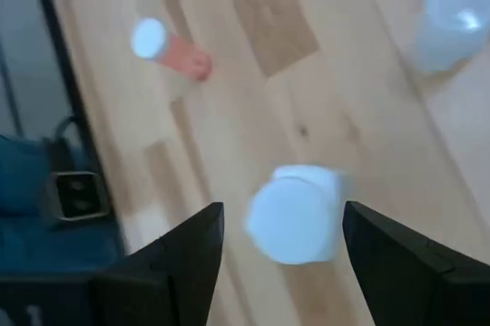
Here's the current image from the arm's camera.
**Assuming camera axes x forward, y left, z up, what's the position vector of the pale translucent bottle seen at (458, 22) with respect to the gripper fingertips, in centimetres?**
[1.6, -7.6, 8.0]

